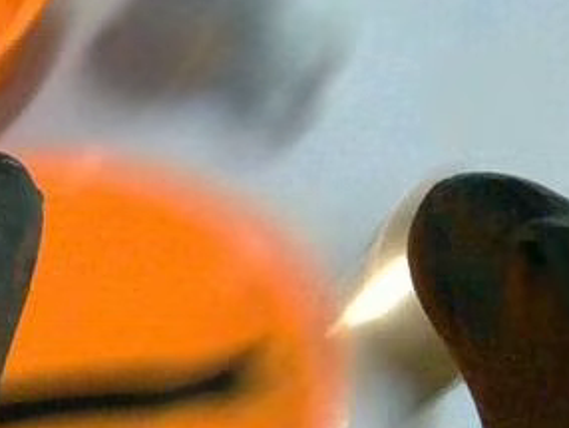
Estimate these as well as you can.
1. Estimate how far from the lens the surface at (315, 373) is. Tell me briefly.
Roughly 235mm.
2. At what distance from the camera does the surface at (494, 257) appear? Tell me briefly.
87mm, roughly.
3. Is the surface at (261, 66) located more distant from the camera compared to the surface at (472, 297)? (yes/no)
yes
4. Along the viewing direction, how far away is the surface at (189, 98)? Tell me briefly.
Depth: 347mm.
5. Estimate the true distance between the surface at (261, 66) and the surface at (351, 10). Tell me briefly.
I'd say 50mm.
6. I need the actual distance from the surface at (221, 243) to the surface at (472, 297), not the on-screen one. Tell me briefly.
187mm or so.
